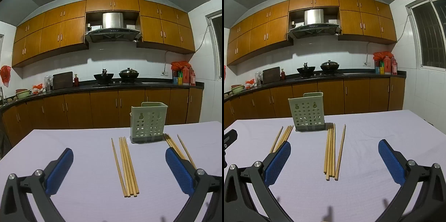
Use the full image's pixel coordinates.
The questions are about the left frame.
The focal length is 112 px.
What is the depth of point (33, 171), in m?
0.250
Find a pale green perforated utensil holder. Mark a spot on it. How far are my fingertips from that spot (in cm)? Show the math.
Where the fingertips would meet: pixel (119, 147), depth ~ 13.1 cm
Pale green perforated utensil holder: pixel (147, 123), depth ~ 39.6 cm
Ahead = object depth - fingertip depth = 39.6 - 13.1 = 26.5 cm
Right of the fingertips ~ 9.9 cm
Down from the fingertips ~ -1.9 cm
Straight-line distance = sqrt(ahead**2 + right**2 + down**2) = sqrt(26.5**2 + 9.9**2 + (-1.9)**2) = 28.4 cm
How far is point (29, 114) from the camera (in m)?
1.400
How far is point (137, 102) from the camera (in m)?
1.557
